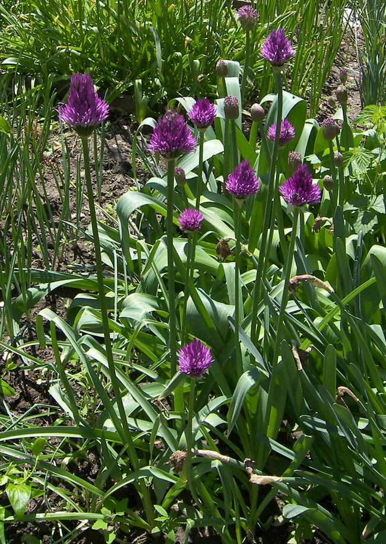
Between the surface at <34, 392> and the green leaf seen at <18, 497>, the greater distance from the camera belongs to the surface at <34, 392>.
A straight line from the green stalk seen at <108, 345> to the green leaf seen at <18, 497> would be 23.7 cm long.
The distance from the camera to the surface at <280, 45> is 82.8 cm.
